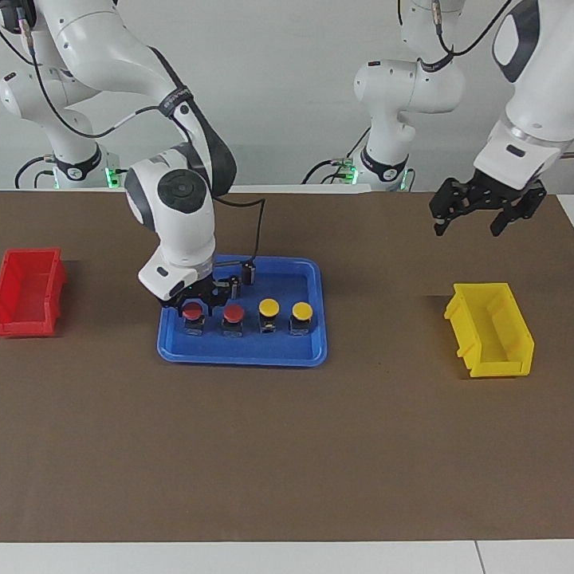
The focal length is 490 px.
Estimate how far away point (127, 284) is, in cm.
107.5
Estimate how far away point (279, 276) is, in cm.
108.9
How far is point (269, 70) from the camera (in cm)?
165.6
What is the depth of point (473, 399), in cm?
92.7
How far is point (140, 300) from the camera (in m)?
1.048
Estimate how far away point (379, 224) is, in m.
1.183
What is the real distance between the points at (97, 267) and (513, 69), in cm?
84.6
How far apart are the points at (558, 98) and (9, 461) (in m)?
0.952
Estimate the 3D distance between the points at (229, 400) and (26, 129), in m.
1.405
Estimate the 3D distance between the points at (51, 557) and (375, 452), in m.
0.564
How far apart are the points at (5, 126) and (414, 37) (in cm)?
141.7
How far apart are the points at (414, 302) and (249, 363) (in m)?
0.388
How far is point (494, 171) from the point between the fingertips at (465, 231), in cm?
20.0
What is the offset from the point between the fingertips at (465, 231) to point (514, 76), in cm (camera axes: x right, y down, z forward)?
-2.9, -16.5, -18.5
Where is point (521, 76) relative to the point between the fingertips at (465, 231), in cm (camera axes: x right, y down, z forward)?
-2.5, -16.3, -19.3
